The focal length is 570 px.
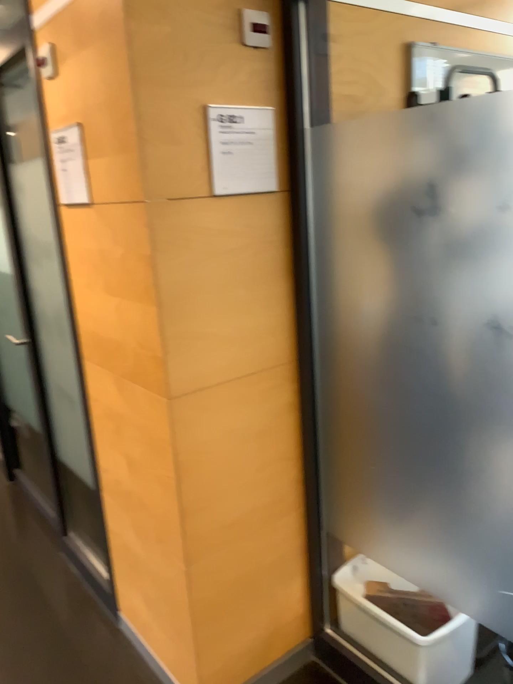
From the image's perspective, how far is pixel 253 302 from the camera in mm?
1597

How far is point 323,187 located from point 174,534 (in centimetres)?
110

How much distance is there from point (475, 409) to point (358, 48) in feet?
3.66

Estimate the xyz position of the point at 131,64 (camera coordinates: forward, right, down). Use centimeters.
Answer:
(127, -28, -60)

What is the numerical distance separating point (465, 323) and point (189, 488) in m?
0.84

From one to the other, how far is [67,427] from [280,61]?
59.3 inches

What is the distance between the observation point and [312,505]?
187 centimetres

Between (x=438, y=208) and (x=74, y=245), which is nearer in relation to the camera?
(x=438, y=208)

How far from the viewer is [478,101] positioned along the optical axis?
122cm

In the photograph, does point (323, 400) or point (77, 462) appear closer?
point (323, 400)

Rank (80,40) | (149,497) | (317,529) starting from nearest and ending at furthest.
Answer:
1. (80,40)
2. (149,497)
3. (317,529)

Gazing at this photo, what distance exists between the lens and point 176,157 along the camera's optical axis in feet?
4.53

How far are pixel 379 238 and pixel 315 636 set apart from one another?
1.41 metres

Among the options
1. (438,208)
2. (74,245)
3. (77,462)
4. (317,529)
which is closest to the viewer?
(438,208)

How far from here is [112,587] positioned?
7.77 ft

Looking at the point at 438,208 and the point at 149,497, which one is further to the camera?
the point at 149,497

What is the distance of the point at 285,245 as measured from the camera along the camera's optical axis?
5.33ft

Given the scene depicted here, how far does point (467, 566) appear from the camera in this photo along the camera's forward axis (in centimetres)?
140

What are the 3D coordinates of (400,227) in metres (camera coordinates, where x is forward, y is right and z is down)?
(1.40, 0.36, -0.26)

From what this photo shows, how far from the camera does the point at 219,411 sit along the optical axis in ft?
5.22

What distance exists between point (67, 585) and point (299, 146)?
2.02m

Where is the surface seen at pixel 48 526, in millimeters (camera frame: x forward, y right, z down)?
(2918, -1055, 977)

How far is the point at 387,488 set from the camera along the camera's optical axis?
160cm
